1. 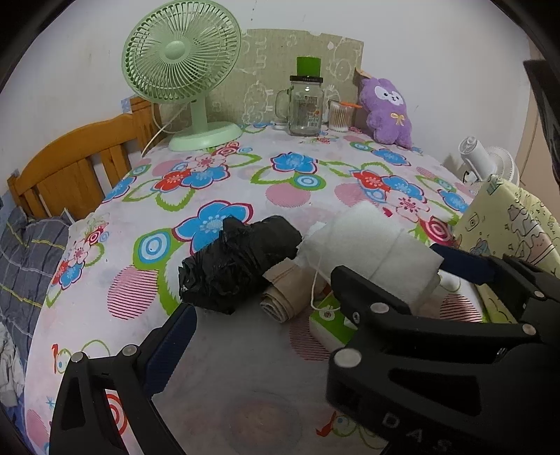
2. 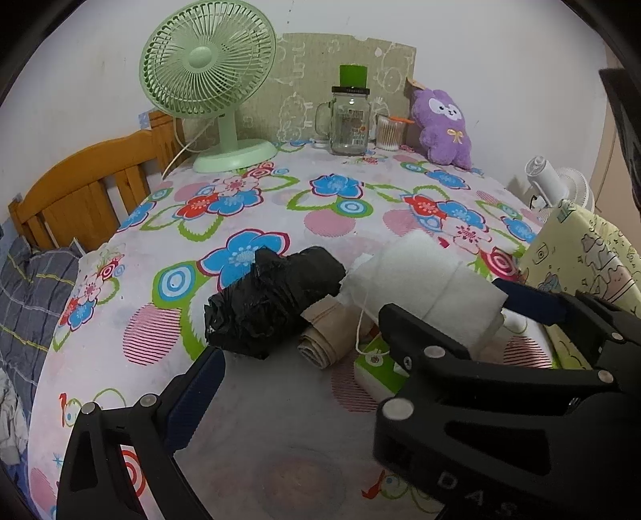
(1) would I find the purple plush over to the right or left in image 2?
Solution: right
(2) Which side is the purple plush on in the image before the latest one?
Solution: right
